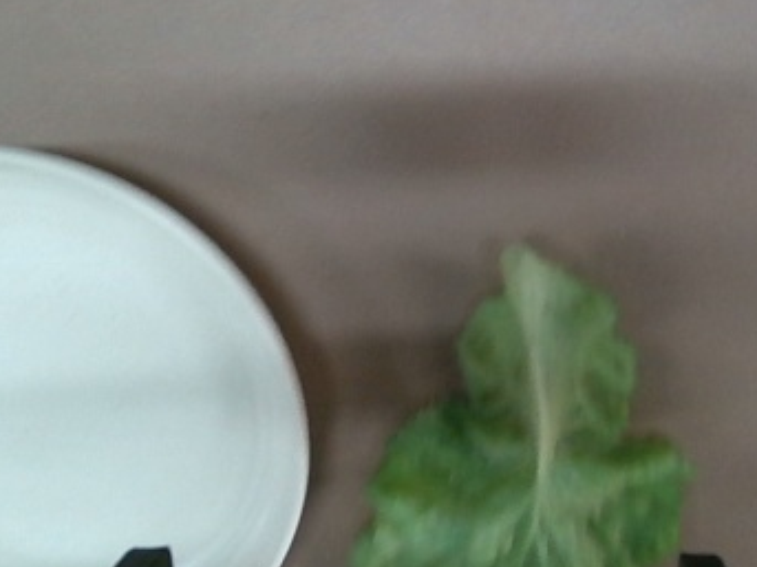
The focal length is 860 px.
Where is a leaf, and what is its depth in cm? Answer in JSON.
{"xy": [521, 512], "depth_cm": 30.2}
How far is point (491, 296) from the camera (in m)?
0.298
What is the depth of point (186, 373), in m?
0.302
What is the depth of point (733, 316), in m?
0.303
